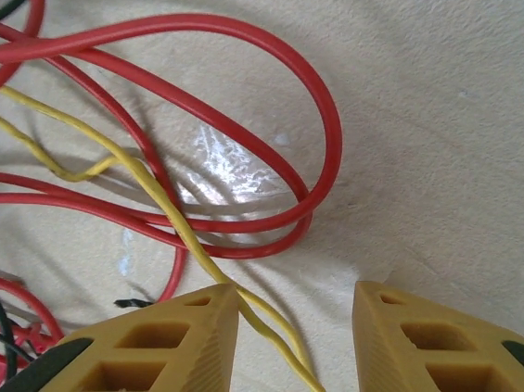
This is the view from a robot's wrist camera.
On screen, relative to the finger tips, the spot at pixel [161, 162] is higher.
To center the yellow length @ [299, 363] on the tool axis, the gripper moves 0.1 centimetres to the right and 3.1 centimetres down.
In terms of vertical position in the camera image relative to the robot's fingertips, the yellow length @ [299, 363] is further down.
